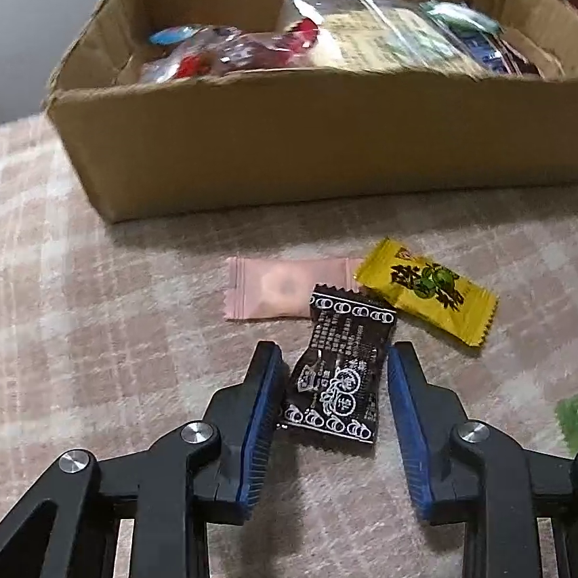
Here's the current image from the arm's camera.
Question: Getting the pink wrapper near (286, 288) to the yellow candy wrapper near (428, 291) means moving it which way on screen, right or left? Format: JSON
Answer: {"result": "right"}

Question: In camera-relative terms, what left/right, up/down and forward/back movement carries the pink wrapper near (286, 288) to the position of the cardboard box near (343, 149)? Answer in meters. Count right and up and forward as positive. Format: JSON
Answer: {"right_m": 0.020, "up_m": 0.048, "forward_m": 0.002}

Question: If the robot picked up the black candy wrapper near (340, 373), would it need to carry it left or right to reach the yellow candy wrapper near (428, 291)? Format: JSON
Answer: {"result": "right"}

